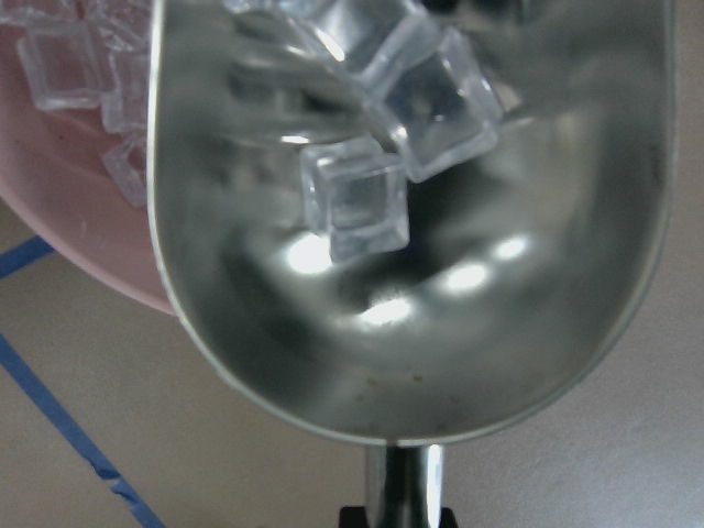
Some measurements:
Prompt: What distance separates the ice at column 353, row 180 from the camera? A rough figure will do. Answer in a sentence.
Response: The camera is separated from the ice at column 353, row 180 by 0.11m.

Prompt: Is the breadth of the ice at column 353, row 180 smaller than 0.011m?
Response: No

